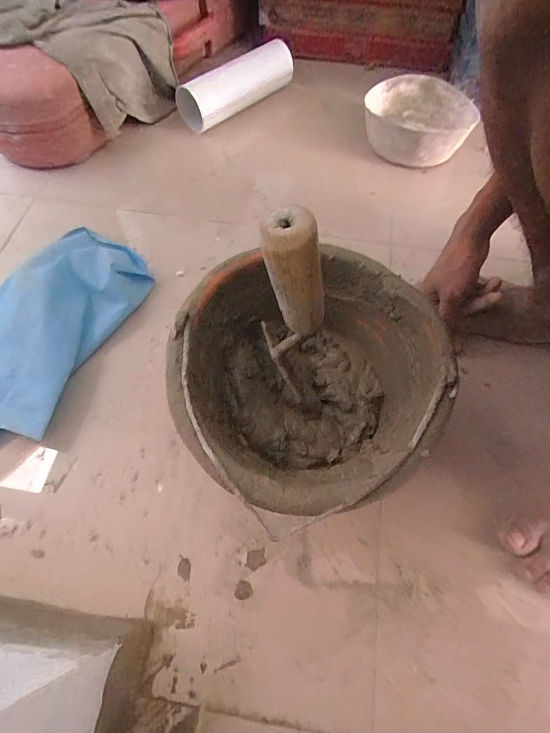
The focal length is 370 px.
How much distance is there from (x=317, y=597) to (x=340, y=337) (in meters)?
0.277

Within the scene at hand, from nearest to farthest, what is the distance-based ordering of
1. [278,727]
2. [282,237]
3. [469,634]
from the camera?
[282,237] < [278,727] < [469,634]

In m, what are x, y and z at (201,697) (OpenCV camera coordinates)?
(-0.067, 0.303, 0.342)

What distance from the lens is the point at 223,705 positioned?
0.340m

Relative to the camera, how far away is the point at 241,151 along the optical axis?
779 mm

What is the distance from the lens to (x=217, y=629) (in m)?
0.368

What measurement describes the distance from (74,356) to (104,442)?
117 millimetres

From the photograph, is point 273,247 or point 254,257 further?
point 254,257

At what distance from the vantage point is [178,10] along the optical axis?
699 mm

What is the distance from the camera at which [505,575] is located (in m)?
0.386

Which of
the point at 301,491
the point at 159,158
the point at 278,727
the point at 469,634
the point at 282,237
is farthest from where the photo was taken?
the point at 159,158

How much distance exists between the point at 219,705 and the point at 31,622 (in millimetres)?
183

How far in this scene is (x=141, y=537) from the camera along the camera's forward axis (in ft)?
1.318

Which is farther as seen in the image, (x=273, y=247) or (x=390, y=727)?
(x=390, y=727)

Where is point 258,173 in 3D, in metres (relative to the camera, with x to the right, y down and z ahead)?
(-0.037, -0.429, 0.826)

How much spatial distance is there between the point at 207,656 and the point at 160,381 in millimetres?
306

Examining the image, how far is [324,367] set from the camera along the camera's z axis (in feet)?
1.374

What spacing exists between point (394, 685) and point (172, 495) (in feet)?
0.933

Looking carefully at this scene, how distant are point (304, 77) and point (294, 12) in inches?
5.13

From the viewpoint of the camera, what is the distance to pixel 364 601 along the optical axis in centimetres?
38.1

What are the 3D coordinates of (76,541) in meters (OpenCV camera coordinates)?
(-0.214, 0.189, 0.401)

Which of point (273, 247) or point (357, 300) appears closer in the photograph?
point (273, 247)

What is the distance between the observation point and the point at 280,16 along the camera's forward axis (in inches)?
30.60
